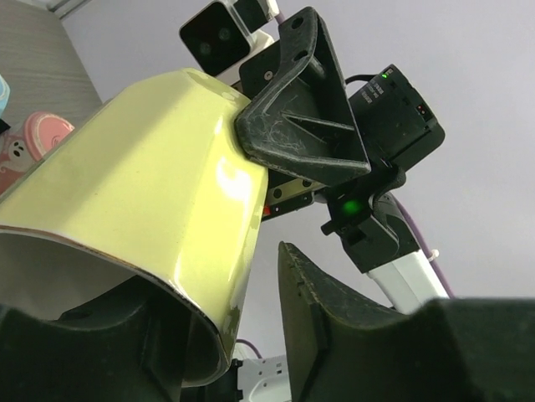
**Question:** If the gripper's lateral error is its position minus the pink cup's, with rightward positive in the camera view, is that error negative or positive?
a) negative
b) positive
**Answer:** b) positive

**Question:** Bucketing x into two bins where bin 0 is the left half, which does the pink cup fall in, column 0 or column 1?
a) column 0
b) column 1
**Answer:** a) column 0

